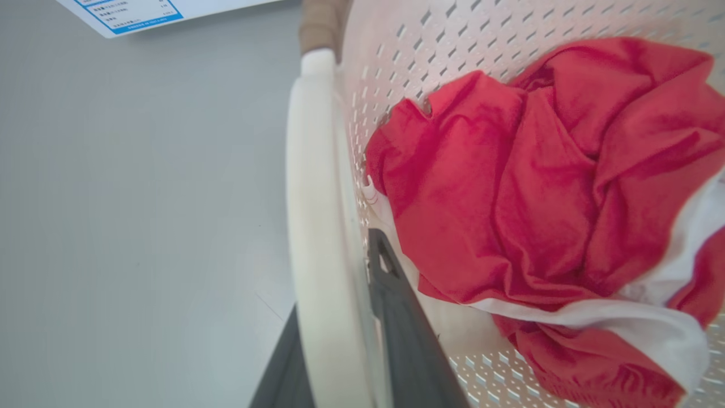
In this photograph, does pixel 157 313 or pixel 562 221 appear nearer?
pixel 562 221

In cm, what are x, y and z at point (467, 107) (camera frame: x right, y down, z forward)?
(6.3, -6.6, 16.9)

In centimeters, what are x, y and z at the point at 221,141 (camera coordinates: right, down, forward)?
(-11.6, -6.1, 22.5)

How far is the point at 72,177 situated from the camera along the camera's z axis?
0.709 ft

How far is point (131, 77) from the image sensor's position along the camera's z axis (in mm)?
220

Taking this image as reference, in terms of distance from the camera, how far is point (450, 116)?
0.168 m

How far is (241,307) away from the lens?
8.76 inches

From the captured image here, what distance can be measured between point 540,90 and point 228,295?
0.262 m

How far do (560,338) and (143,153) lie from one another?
31.6 cm

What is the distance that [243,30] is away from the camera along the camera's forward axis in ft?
0.744

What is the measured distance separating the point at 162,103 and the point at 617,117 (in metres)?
0.317

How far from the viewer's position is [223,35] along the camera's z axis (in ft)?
0.741

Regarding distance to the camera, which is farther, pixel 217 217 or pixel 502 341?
pixel 217 217

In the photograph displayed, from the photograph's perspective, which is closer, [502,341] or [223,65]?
[502,341]

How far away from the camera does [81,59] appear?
0.717ft

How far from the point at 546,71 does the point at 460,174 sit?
0.088m

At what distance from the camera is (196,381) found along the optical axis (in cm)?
21.9
